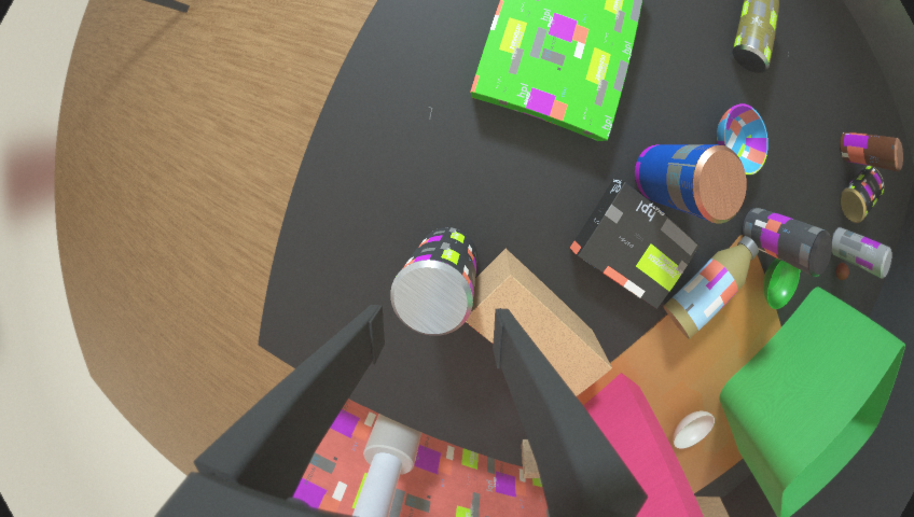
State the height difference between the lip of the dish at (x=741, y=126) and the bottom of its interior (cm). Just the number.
3.0
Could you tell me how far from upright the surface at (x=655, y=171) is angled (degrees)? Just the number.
0
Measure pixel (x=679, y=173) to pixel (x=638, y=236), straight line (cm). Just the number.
9.4
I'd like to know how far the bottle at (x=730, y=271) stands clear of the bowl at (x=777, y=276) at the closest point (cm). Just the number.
5.6
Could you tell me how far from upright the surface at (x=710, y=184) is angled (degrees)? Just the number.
90
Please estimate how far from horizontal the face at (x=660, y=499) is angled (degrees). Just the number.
90
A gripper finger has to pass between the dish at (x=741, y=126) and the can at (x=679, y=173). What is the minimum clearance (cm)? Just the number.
5.6
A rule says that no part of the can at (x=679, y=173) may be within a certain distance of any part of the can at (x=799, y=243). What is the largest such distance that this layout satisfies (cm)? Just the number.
12.5
